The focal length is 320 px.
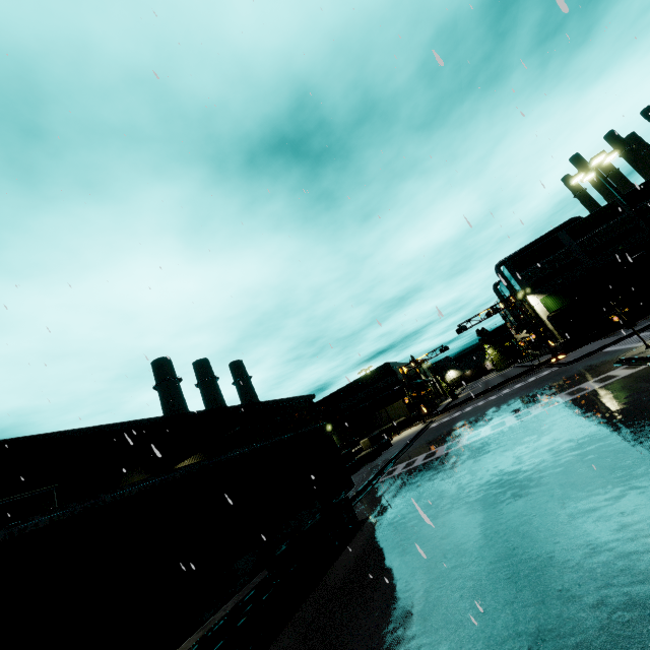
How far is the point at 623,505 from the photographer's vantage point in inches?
222

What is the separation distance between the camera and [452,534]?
774 cm

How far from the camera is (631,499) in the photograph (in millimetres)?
5691

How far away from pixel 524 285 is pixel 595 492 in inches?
1951

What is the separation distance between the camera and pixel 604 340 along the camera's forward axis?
1282 inches

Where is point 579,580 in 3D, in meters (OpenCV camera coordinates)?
(3.51, 3.52, 4.48)

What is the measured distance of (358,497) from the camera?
57.1ft

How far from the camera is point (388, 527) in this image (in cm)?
1048

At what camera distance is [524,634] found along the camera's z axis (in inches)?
160

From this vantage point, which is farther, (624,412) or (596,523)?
(624,412)

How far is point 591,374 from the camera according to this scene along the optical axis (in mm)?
19547

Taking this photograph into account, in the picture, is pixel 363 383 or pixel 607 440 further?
pixel 363 383

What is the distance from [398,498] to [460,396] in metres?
65.2

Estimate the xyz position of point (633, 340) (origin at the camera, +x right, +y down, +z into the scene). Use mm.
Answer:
(23548, 1203, 24828)

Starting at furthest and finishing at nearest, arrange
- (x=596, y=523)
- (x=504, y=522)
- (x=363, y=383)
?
(x=363, y=383) → (x=504, y=522) → (x=596, y=523)

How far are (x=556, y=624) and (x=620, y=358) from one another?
65.4 feet

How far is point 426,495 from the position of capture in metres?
11.9

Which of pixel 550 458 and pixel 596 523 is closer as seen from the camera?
pixel 596 523

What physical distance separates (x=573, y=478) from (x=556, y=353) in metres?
36.4

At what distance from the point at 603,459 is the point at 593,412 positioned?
508cm

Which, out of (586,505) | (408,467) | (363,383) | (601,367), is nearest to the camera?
(586,505)

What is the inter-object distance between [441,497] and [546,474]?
3587 millimetres

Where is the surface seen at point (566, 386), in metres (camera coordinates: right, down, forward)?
(14.65, 3.73, 19.73)
